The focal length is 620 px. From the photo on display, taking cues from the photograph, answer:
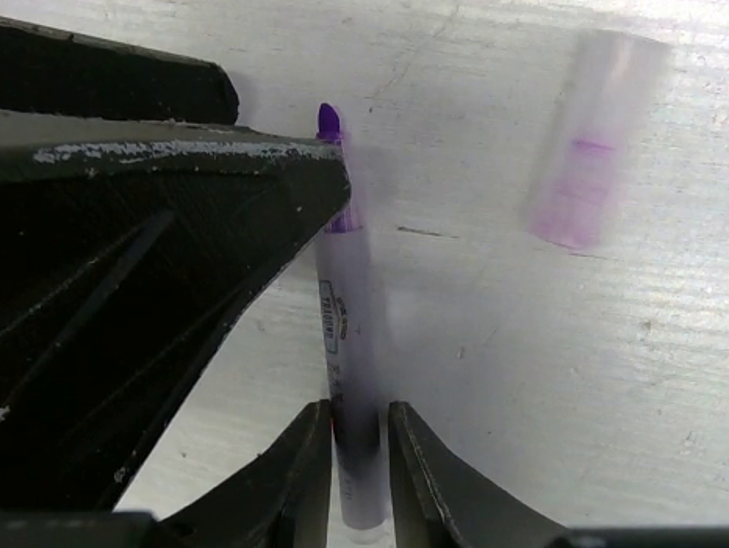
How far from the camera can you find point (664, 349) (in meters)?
0.130

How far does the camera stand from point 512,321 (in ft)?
0.451

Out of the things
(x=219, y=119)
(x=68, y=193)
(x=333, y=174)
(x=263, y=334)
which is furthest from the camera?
(x=263, y=334)

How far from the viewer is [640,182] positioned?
123 millimetres

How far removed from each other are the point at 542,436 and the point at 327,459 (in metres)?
0.052

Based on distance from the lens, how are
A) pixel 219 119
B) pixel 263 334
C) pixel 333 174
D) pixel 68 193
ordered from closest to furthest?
1. pixel 68 193
2. pixel 333 174
3. pixel 219 119
4. pixel 263 334

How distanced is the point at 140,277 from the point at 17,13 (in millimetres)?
107

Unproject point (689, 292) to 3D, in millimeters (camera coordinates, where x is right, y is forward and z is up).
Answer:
(67, 126, -4)

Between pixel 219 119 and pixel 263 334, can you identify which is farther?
pixel 263 334

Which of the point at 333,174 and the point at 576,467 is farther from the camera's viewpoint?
the point at 576,467

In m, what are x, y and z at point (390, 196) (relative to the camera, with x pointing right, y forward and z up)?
(0.006, 0.137, 0.017)

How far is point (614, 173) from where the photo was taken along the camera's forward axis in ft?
0.406

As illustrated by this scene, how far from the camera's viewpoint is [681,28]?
114mm

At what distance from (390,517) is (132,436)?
0.096m

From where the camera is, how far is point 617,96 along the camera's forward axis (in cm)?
12.0

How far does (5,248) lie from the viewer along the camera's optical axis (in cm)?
6.2

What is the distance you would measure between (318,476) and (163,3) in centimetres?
10.6

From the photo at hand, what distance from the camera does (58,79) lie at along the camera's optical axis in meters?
0.102

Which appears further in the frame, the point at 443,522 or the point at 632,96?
the point at 632,96

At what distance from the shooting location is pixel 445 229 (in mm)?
135

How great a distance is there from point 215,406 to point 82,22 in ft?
0.323

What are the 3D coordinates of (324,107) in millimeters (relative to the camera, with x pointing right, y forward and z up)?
(-8, 130, 34)
